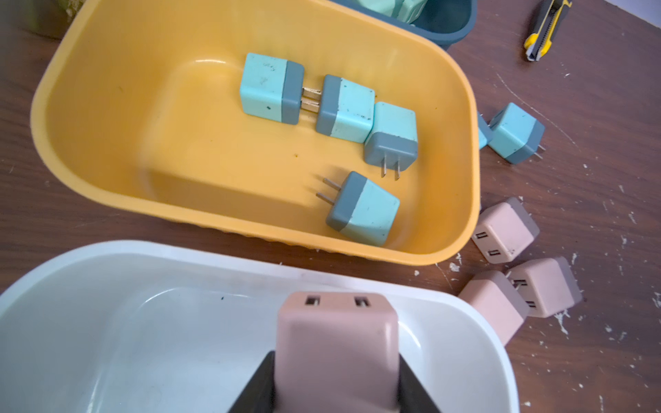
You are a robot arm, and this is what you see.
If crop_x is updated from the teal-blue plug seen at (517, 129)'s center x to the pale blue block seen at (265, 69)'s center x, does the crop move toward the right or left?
left

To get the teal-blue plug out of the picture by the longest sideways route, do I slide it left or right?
left

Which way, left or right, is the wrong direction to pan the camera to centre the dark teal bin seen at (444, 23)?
left

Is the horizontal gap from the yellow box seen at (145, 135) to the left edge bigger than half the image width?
no

